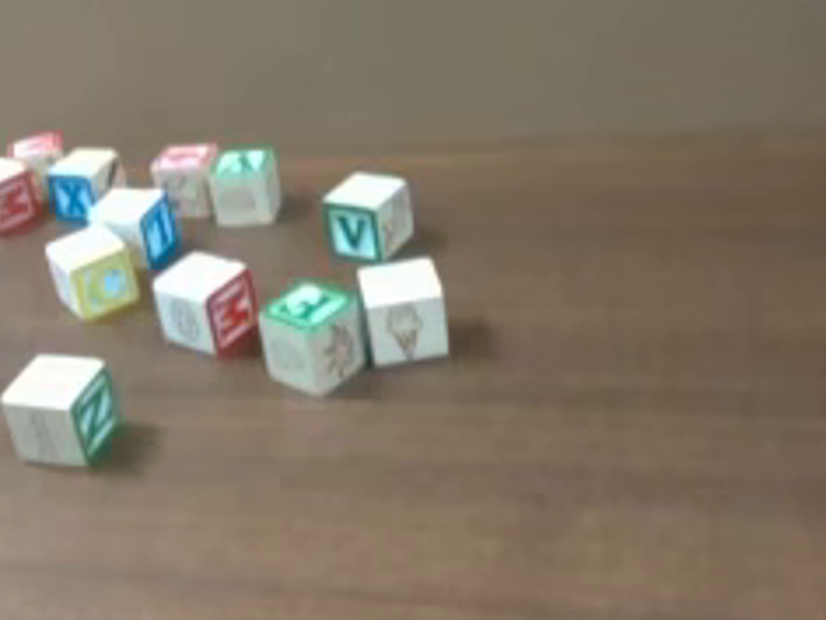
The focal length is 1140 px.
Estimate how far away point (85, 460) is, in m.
0.422
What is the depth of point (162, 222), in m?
0.557
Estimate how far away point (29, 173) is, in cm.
62.9
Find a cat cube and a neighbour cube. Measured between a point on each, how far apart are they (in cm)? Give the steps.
Cat cube: pixel (306, 327), depth ≈ 43.0 cm
Neighbour cube: pixel (89, 260), depth ≈ 51.5 cm
Offset in the image plane ≈ 9.8 cm
Depth offset = 51.5 - 43.0 = 8.5 cm
Distance = √(offset in the image plane² + depth offset²) = √(9.8² + 8.5²) = 13.0 cm
